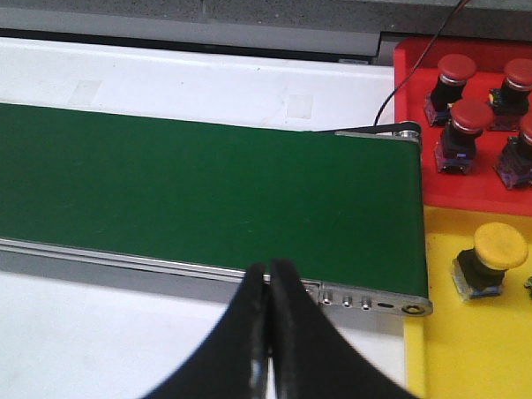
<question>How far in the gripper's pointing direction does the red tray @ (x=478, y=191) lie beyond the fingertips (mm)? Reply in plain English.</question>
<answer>The remaining forward travel before the fingers are even with the red tray @ (x=478, y=191) is 313 millimetres.</answer>
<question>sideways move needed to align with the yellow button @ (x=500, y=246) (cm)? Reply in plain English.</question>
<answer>Compared with the fingertips, the yellow button @ (x=500, y=246) sits off to the side by 16.9 centimetres to the right.</answer>
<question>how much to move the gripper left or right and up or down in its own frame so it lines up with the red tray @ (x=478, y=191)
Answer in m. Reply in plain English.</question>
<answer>In the gripper frame, pointing the fingers straight at the red tray @ (x=478, y=191) calls for a shift of 0.210 metres to the right and 0.098 metres down.</answer>
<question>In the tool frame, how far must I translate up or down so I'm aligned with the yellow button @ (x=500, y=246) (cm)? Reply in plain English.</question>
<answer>The TCP, moving up or down in gripper coordinates to center on the yellow button @ (x=500, y=246), needs to go 9.0 centimetres down.</answer>
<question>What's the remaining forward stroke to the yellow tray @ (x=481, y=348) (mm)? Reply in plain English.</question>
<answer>Ignoring sideways offset, the yellow tray @ (x=481, y=348) is ahead of the fingertips along the gripper's pointing direction by 185 millimetres.</answer>
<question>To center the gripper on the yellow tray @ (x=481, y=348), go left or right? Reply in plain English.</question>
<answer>The side of the gripper that the yellow tray @ (x=481, y=348) is on is the right.</answer>
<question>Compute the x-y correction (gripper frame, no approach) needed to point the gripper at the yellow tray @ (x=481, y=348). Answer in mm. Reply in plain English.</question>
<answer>To center the yellow tray @ (x=481, y=348) on the tool axis, the gripper moves 169 millimetres to the right and 182 millimetres down.</answer>
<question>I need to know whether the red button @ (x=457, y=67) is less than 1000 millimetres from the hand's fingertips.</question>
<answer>yes</answer>
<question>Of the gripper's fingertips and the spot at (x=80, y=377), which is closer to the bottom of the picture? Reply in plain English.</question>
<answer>The spot at (x=80, y=377) is closer to the bottom edge than the gripper's fingertips.</answer>
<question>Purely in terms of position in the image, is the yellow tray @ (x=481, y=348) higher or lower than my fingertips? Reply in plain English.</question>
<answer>In the image, the yellow tray @ (x=481, y=348) appears lower than the fingertips.</answer>
